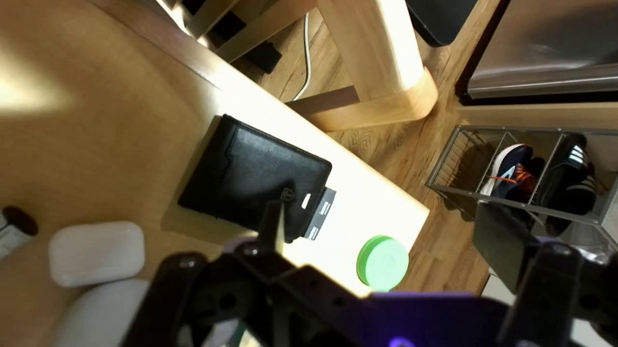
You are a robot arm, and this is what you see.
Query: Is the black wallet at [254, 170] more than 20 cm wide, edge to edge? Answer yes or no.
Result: No.
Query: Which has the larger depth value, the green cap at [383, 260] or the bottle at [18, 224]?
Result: The green cap.
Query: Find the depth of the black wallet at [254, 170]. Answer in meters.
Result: 0.31 m.
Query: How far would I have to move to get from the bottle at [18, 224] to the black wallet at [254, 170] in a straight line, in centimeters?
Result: 17 cm.
